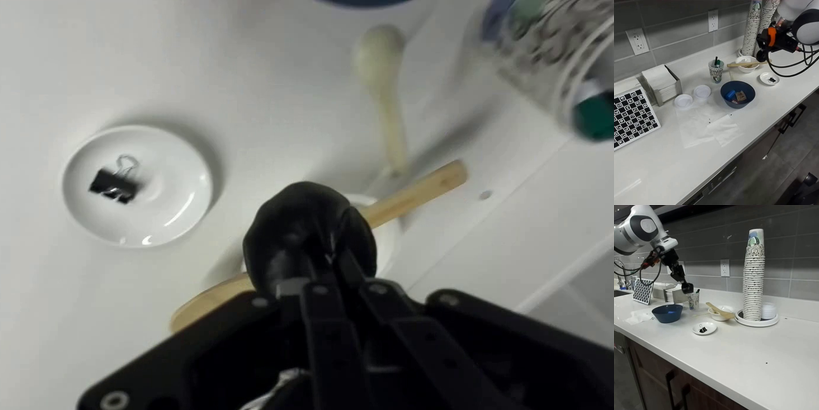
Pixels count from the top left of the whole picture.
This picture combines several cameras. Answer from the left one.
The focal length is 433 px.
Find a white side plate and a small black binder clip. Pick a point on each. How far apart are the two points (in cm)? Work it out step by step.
White side plate: pixel (173, 171), depth ≈ 37.5 cm
Small black binder clip: pixel (113, 187), depth ≈ 36.4 cm
Offset in the image plane ≈ 5.1 cm
Depth offset = 37.5 - 36.4 = 1.1 cm
Distance = sqrt(offset in the image plane^2 + depth offset^2) = sqrt(5.1^2 + 1.1^2) = 5.2 cm
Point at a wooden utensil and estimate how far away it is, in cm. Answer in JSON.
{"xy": [411, 194], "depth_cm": 39.5}
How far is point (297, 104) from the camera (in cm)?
36.5
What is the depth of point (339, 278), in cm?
13.9
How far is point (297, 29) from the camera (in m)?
0.324
